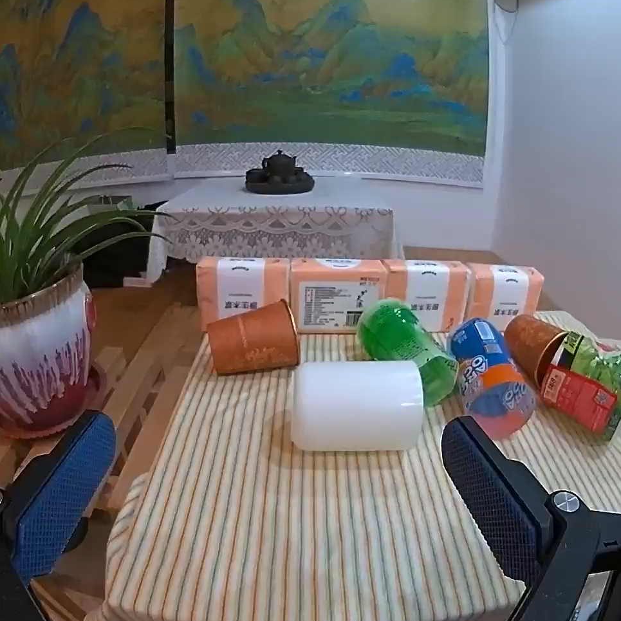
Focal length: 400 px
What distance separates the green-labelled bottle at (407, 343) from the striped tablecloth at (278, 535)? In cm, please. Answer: That's roughly 20.7 cm.
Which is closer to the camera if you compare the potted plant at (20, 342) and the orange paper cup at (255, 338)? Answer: The closer one is the potted plant.
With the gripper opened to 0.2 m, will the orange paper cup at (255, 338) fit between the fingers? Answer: yes
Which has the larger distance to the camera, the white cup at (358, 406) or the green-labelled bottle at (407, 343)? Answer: My answer is the green-labelled bottle.
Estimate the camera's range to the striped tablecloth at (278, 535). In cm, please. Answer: Maybe 23.3 cm.
